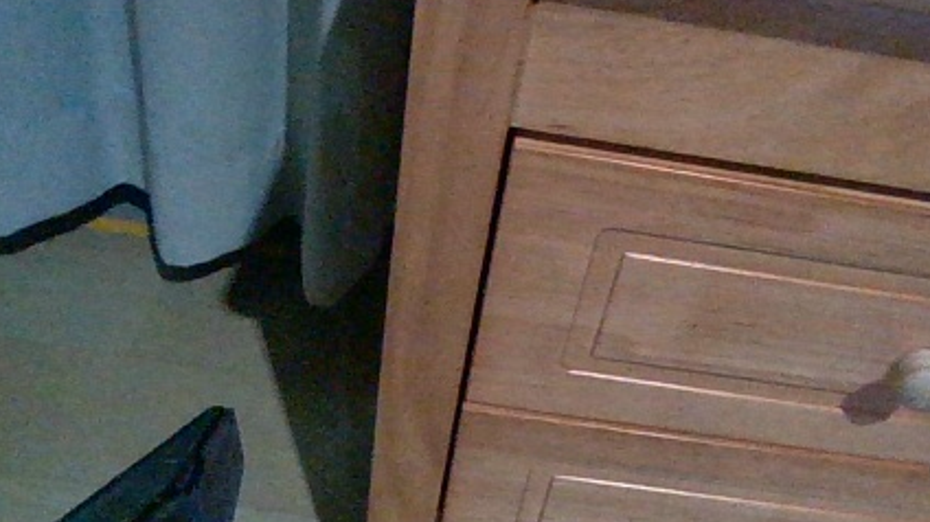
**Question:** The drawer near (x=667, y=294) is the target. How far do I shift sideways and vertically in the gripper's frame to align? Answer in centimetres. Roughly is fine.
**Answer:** 6 cm right; 12 cm down

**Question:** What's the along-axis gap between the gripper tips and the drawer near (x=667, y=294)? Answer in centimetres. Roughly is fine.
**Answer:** approx. 22 cm

